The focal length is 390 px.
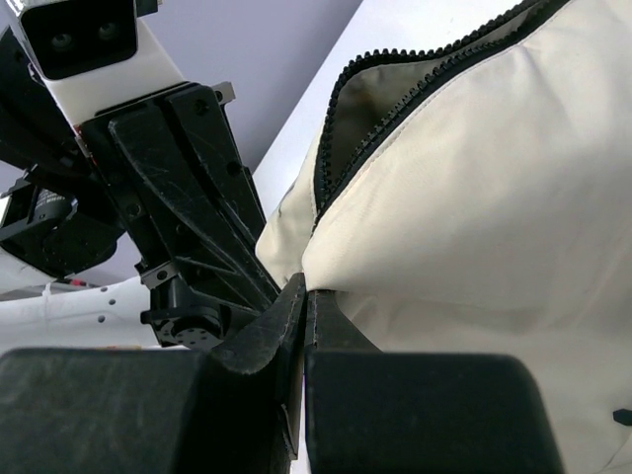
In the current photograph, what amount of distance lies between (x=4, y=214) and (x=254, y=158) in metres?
0.47

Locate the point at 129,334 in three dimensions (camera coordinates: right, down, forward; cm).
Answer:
(-19.9, 10.2, 39.2)

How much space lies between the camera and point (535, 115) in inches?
5.30

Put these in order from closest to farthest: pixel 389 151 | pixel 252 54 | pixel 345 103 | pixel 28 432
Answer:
pixel 28 432 → pixel 389 151 → pixel 345 103 → pixel 252 54

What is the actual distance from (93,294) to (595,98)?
43.6 cm

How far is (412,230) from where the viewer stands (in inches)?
4.98

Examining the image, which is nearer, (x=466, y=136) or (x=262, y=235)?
(x=466, y=136)

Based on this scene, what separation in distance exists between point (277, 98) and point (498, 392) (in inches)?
26.25

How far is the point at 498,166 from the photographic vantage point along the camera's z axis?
134 millimetres

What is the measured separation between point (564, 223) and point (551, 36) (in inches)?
2.76

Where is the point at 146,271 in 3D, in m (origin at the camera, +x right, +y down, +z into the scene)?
(-0.100, 0.021, 0.215)

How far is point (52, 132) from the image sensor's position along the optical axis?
20.7 cm

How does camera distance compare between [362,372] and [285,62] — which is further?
[285,62]

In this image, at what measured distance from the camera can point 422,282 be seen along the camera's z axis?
0.450 feet

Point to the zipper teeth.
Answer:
[412,97]

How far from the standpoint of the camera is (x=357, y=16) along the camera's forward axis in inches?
21.90

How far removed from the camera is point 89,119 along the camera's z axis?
0.17m

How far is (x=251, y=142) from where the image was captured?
67.6 cm
